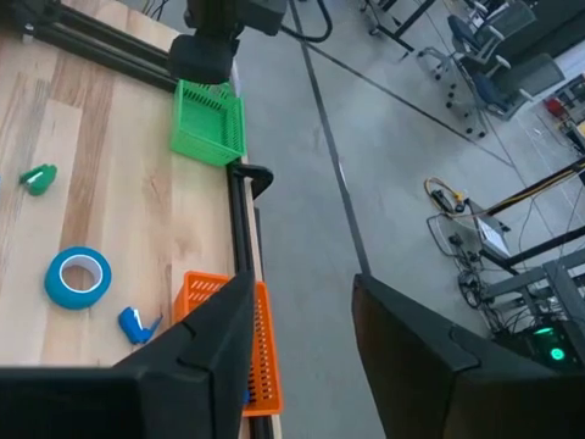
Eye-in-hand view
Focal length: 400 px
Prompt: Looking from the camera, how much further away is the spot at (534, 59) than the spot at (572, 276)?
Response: 7.0 ft

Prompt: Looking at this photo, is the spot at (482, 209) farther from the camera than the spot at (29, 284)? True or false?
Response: true

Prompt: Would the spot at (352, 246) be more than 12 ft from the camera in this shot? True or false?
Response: false

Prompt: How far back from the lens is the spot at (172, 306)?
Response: 1.5 ft

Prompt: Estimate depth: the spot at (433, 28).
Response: 18.0 ft

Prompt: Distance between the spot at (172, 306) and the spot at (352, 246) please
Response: 6.1 ft

